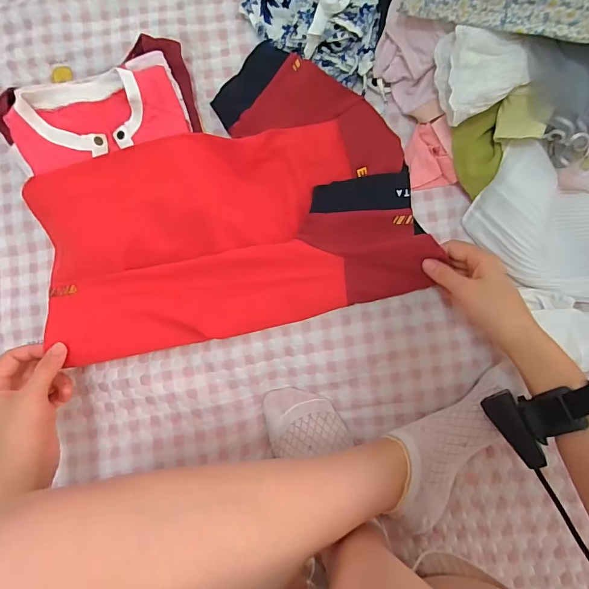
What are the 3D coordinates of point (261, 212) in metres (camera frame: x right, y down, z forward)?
(-0.039, -0.095, 0.464)

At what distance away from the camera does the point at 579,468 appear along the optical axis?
335mm

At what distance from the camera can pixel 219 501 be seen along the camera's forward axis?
249 millimetres

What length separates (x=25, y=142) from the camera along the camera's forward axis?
438 millimetres

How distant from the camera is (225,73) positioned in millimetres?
501

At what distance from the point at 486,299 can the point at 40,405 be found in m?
0.426

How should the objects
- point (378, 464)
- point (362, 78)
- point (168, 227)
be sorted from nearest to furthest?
point (378, 464)
point (168, 227)
point (362, 78)

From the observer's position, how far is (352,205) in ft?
1.572

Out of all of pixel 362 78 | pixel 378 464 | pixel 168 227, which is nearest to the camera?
pixel 378 464

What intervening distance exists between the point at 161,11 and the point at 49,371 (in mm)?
456

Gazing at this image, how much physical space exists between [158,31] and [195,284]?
324 millimetres

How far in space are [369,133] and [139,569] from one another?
456 mm

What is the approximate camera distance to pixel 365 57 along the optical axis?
474 mm

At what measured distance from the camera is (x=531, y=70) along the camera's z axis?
0.387 metres

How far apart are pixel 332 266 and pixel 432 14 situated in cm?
27.6

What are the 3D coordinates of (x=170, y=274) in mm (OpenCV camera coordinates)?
(-138, -22, 444)

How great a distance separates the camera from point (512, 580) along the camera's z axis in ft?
1.425

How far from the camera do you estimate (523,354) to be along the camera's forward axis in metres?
0.356

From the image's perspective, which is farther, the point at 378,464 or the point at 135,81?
the point at 135,81

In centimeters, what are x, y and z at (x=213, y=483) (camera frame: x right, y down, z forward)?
(-5.2, 12.2, 25.8)

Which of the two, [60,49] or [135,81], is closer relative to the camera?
[135,81]

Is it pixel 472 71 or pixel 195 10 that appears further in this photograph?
pixel 195 10

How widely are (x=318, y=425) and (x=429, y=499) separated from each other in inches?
5.44
